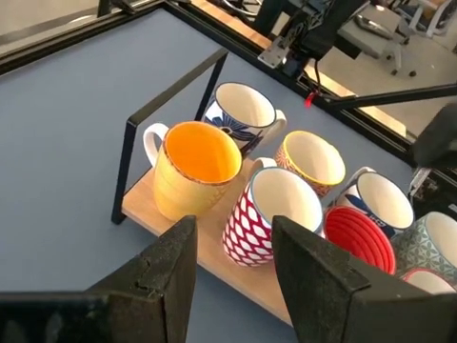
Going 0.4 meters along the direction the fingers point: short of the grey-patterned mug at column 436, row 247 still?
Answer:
No.
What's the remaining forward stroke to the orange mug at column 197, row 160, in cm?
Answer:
23.8 centimeters.
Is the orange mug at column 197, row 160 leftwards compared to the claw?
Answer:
Yes.
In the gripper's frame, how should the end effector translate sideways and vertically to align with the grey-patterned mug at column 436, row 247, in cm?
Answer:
Right 24.6 centimeters, down 13.8 centimeters.
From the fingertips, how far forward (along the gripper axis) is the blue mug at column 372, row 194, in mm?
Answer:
254 millimeters.
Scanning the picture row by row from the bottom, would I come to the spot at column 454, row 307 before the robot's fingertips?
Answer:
Yes.
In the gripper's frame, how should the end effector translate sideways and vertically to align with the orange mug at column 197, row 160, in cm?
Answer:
Left 2.2 centimeters, down 4.9 centimeters.
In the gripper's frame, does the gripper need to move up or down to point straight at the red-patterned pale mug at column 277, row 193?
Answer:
Down.
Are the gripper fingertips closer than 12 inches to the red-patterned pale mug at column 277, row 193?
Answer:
Yes.
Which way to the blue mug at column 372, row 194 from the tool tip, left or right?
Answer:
Right.
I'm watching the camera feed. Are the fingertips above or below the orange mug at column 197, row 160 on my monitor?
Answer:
Below.
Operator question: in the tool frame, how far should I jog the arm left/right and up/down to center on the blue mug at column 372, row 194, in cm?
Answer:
Right 19.4 centimeters, down 9.9 centimeters.
